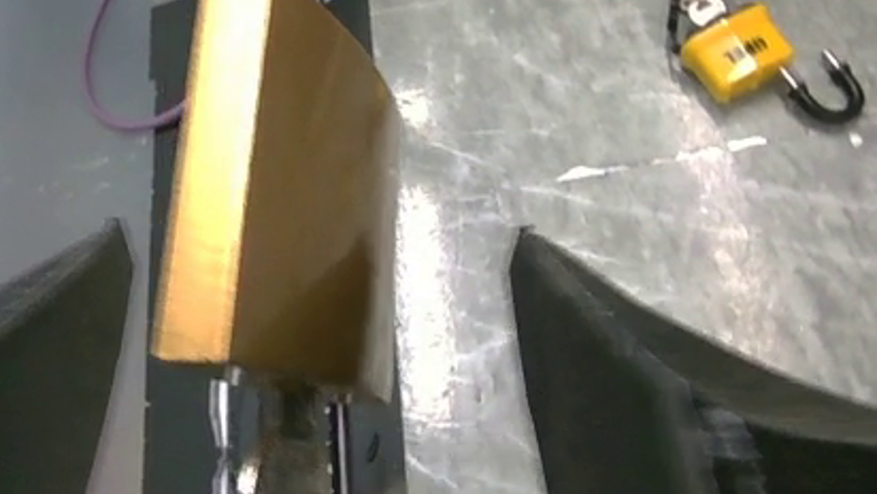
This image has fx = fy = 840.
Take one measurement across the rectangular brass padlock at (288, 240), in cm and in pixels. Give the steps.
Physical size ≈ 4.5 cm
Edges: (269, 381), (321, 8)
Size in the image = √((321 - 269)² + (381 - 8)²) = 377 px
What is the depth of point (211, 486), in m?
0.462
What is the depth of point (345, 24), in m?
0.576
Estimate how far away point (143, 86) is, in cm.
60.4
